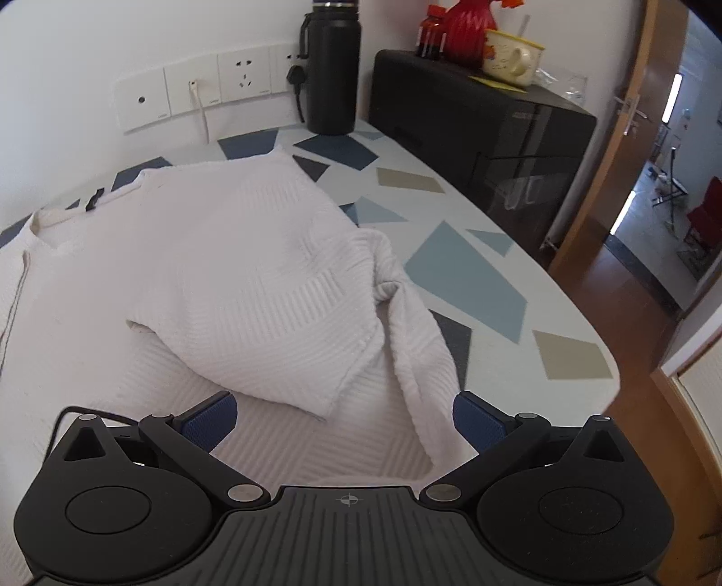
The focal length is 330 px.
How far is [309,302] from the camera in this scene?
0.267m

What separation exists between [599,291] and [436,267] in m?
1.675

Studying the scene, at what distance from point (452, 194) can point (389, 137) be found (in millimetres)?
185

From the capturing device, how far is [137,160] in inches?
17.80

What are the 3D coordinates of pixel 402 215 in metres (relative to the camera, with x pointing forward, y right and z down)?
(0.368, 0.066, -0.110)

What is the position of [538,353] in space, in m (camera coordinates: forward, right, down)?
(0.262, 0.171, 0.035)

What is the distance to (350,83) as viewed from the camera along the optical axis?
444 mm

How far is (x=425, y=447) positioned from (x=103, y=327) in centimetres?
28.3

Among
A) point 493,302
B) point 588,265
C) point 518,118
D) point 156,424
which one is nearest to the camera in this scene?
point 156,424

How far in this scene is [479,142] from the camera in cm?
37.4

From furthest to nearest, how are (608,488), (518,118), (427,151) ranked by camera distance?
(427,151) > (518,118) > (608,488)

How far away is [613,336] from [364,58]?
5.175 feet

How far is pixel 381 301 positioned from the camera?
265 millimetres

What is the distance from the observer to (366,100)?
0.552 meters

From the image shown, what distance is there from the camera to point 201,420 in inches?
3.91

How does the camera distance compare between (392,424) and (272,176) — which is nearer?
(392,424)

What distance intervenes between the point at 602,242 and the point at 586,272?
435 millimetres

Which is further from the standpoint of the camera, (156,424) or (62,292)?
(62,292)

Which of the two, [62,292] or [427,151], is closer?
[62,292]

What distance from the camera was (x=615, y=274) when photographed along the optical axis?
1529mm

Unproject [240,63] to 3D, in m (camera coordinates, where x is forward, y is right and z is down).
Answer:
(0.419, -0.170, -0.407)

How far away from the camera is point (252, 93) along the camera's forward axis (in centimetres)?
46.6

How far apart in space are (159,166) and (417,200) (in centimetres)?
39.5
